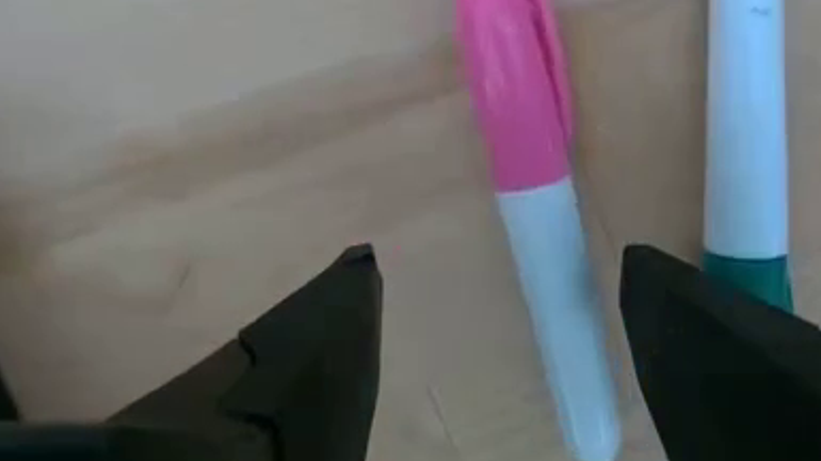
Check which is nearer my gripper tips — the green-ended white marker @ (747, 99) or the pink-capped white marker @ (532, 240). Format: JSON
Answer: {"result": "pink-capped white marker"}
